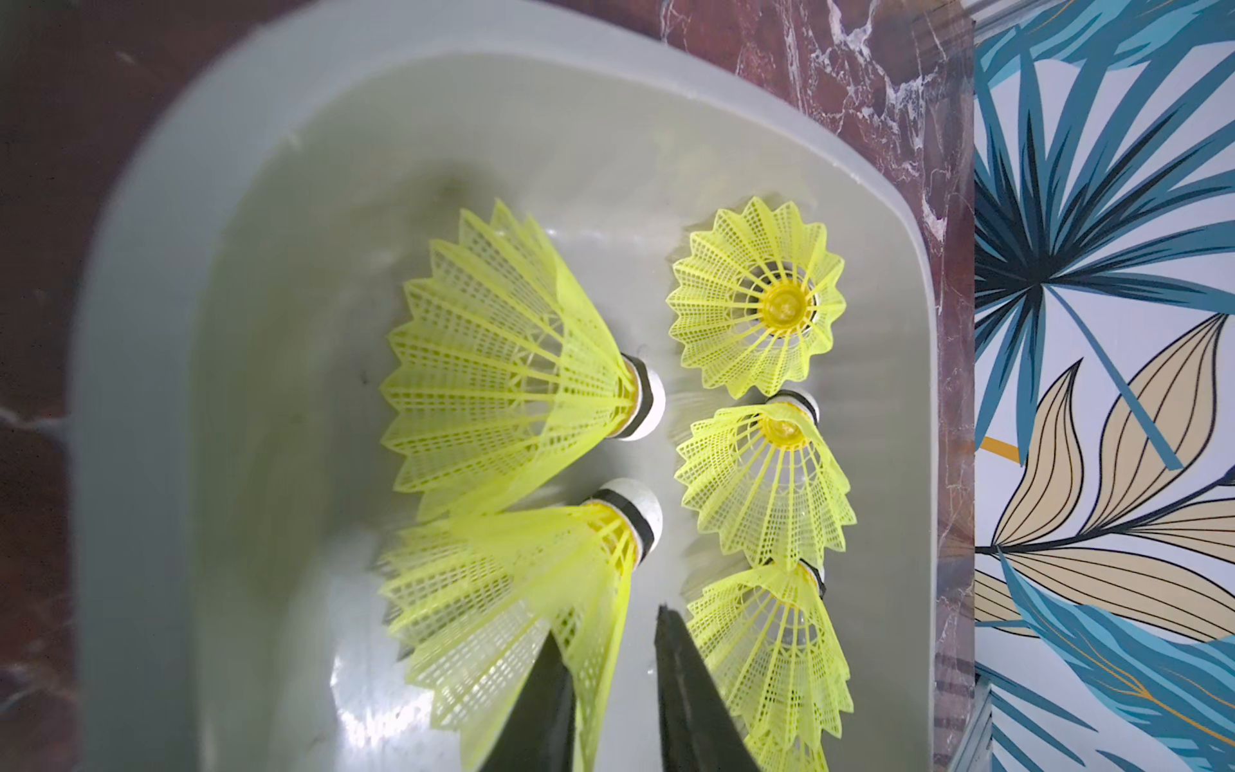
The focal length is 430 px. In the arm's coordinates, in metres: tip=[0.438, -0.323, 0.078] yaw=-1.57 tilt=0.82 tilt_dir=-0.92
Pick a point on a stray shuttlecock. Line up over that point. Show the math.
Stray shuttlecock: pixel (761, 475)
Going straight down, the gripper lands at: (617, 629)
Offset right in the image ≈ 0.099 m
Offset up in the image ≈ 0.014 m
Image right, in the arm's axes = (cos(yaw), sin(yaw)) = (cos(-1.57), sin(-1.57)) = (0.001, -1.000)
Image up, in the arm's axes = (-sin(yaw), cos(yaw)) = (1.000, 0.001)
Move = offset right × image right + offset up × image up = 0.099 × (0.001, -1.000) + 0.014 × (1.000, 0.001) = (0.014, -0.099) m
Goal = tip + move = (0.438, -0.323) + (0.014, -0.099) = (0.452, -0.422) m
Distance to move = √(0.014² + (-0.099)²) = 0.100 m
Lined up already (within 0.02 m)? 0.100 ≥ 0.02, so no
